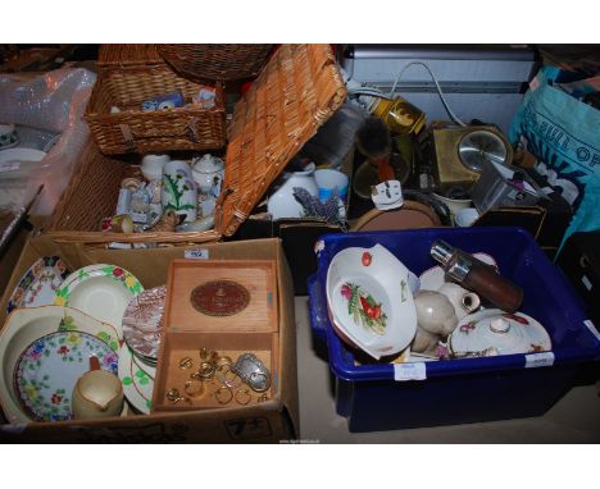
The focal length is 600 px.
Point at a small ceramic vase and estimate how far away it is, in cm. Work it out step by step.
Location: (180, 190)
Edges: (172, 160), (189, 222)
Size in pixels = sqrt((189 - 172)**2 + (222 - 160)**2) = 64 px
Actual size ~ 14.3 cm
Depth = focal length * actual size / size in pixels = 600 * 14.3 / 64 = 134.1 cm
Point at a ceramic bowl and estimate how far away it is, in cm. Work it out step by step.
Location: (371, 300)
Edges: (351, 247), (391, 353)
Size in pixels = sqrt((391 - 351)**2 + (353 - 247)**2) = 113 px
Actual size ~ 21.5 cm
Depth = focal length * actual size / size in pixels = 600 * 21.5 / 113 = 114.2 cm
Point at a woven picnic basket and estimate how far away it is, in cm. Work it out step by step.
Location: (248, 150)
Edges: (58, 240), (342, 81)
Size in pixels = sqrt((342 - 58)**2 + (240 - 81)**2) = 325 px
Actual size ~ 66.2 cm
Depth = focal length * actual size / size in pixels = 600 * 66.2 / 325 = 122.2 cm
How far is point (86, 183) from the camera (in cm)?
133.8
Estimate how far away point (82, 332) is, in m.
1.133
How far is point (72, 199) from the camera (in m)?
1.283
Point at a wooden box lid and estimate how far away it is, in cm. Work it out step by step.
Location: (222, 296)
Edges: (166, 298), (277, 296)
Size in pixels = sqrt((277 - 166)**2 + (298 - 296)**2) = 111 px
Actual size ~ 21.1 cm
Depth = focal length * actual size / size in pixels = 600 * 21.1 / 111 = 114.1 cm
